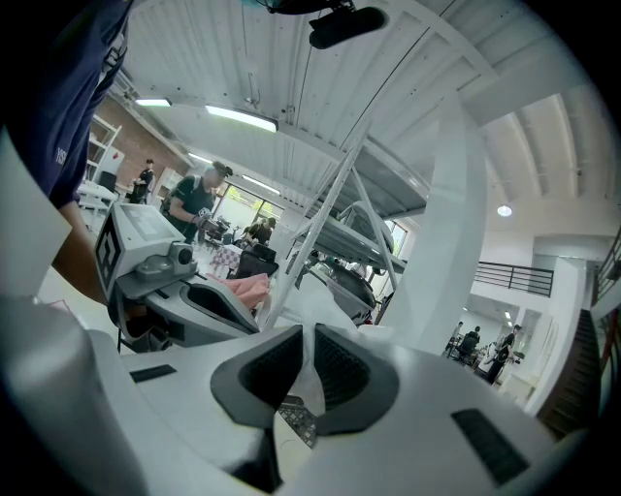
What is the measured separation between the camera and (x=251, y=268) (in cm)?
174.3

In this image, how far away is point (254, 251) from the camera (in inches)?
68.82

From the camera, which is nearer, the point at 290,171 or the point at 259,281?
the point at 259,281

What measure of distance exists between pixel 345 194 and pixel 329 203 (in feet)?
2.138

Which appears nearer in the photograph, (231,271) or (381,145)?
(381,145)

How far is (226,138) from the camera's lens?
2485 millimetres

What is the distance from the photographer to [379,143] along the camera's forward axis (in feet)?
1.914

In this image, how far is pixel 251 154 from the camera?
9.539 ft

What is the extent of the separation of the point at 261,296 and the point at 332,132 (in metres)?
2.134

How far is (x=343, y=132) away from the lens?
1566 millimetres

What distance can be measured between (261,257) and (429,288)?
170.3 centimetres

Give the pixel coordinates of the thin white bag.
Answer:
(309, 373)

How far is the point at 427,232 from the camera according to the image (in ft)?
1.778

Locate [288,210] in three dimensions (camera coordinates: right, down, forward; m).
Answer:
(-0.699, -1.240, 4.480)

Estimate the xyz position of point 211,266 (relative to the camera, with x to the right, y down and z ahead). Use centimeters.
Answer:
(-169.3, 28.2, 220.7)

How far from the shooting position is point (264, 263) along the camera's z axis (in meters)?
1.769

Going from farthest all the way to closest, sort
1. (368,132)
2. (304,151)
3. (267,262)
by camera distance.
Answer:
(304,151) > (267,262) > (368,132)

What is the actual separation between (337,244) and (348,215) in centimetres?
33.8
